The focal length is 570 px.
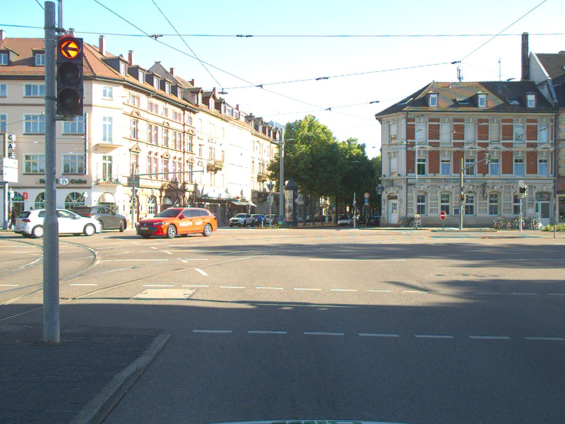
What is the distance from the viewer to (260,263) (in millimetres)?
15207

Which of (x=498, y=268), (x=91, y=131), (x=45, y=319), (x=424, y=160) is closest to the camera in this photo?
(x=45, y=319)

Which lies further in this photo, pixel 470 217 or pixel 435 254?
pixel 470 217

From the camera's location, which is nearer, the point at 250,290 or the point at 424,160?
the point at 250,290

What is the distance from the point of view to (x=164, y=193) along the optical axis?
6770 centimetres

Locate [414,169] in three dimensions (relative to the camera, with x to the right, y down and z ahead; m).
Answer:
(13.38, -4.09, 57.74)

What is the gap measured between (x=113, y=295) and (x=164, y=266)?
4.92 meters

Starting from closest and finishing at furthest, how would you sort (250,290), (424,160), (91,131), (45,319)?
(45,319), (250,290), (91,131), (424,160)

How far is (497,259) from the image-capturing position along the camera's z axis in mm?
17464

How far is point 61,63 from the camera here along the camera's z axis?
6124mm

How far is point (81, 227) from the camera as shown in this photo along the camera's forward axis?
99.1 feet

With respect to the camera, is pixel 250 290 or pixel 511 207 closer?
pixel 250 290

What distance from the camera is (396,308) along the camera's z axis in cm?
878

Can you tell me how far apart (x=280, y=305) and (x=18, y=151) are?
55.5 m

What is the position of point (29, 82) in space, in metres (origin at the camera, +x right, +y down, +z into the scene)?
(-25.33, -12.40, 57.23)

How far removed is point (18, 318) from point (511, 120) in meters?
58.0

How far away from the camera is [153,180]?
216 ft

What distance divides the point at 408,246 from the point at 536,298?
40.5 ft

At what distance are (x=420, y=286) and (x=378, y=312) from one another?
348 centimetres

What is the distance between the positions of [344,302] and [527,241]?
63.2 ft

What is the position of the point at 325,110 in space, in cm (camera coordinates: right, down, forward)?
(179, -402, 2363)

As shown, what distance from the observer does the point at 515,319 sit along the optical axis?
8172 mm

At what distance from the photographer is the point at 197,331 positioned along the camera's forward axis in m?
7.03
